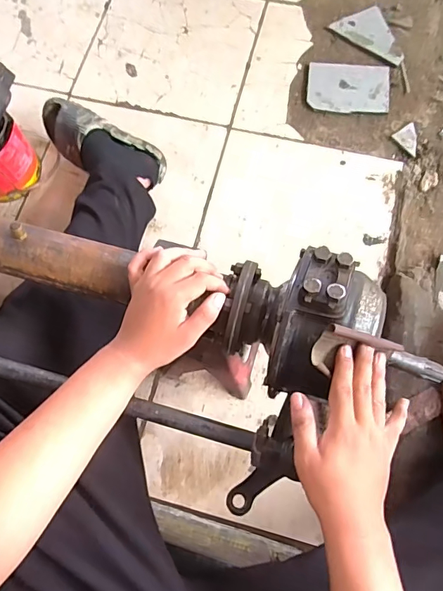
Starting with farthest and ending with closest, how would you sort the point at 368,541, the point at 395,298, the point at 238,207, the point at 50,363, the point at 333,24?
the point at 333,24
the point at 238,207
the point at 395,298
the point at 50,363
the point at 368,541

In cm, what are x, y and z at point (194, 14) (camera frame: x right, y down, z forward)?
(-6.8, -70.7, 107.4)

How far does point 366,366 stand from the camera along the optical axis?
17.97 inches

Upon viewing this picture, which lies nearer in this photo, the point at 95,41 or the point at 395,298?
the point at 395,298

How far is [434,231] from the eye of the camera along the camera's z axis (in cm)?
89.4

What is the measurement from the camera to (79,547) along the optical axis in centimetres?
43.5

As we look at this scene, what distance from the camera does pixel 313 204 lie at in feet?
3.016

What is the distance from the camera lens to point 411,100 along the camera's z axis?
3.250ft

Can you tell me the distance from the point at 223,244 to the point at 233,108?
1.134 ft

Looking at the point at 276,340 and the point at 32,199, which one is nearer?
the point at 276,340

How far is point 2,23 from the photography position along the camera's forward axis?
1.090 m

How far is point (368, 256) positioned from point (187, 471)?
1.816 ft

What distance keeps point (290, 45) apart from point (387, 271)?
61.2 centimetres

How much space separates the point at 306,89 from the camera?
1004 millimetres

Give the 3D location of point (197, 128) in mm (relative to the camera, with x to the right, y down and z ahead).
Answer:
(-55, -388, 991)

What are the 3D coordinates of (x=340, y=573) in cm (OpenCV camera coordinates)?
(10.9, 25.3, 39.0)

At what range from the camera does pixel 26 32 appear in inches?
42.66

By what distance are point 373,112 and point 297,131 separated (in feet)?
0.578

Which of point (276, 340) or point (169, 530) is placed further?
point (169, 530)

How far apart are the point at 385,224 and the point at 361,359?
0.534 meters

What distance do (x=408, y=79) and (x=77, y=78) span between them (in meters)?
0.794

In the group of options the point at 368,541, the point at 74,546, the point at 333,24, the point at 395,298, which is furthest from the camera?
the point at 333,24

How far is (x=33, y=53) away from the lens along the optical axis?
3.477ft
